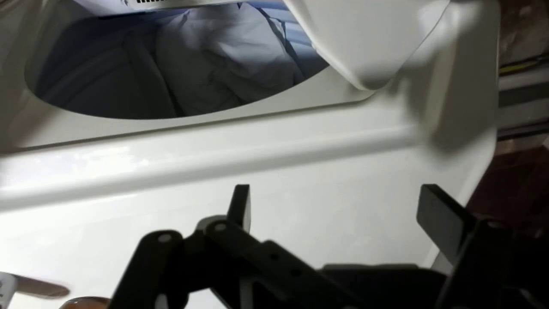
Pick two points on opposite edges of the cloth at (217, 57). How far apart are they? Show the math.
Real span ≈ 30.6 cm
Endpoints: (166, 81), (274, 32)
Apparent span = √((274 − 166)² + (81 − 32)²) = 119 px
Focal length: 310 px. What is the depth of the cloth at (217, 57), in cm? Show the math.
Depth = focal length × real span ÷ apparent span = 310 × 30.6 ÷ 119 = 79.7 cm
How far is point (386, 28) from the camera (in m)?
0.247
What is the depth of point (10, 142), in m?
0.337
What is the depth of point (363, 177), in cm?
35.8
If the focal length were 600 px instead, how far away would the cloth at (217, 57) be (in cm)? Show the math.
Depth = focal length × real span ÷ apparent span = 600 × 30.6 ÷ 119 = 154.3 cm
